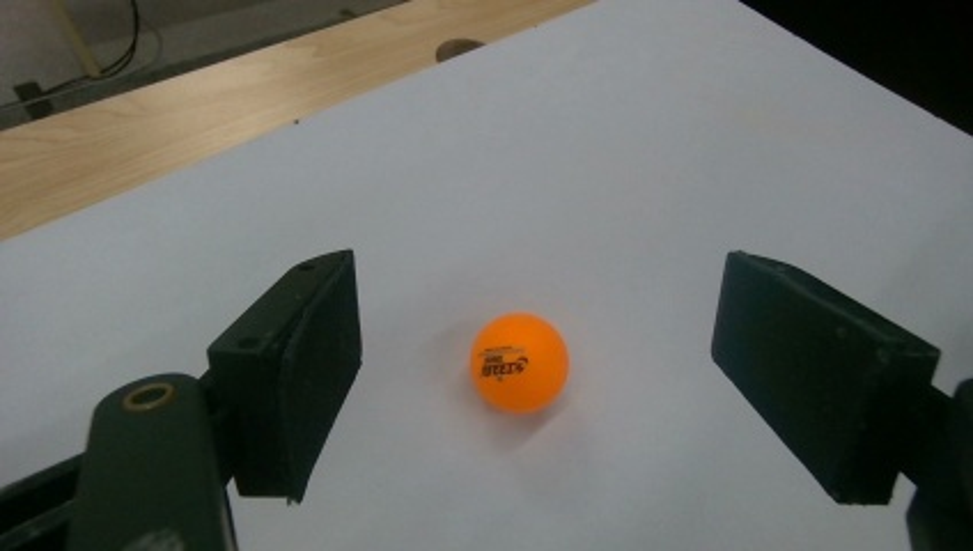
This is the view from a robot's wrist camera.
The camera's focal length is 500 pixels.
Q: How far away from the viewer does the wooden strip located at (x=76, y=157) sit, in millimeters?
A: Roughly 284 millimeters.
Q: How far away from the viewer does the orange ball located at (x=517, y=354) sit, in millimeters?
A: Roughly 187 millimeters.
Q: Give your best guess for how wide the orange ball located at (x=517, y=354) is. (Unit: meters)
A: Roughly 0.038 meters.
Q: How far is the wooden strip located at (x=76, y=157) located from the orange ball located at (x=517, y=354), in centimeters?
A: Roughly 28.4 centimeters.
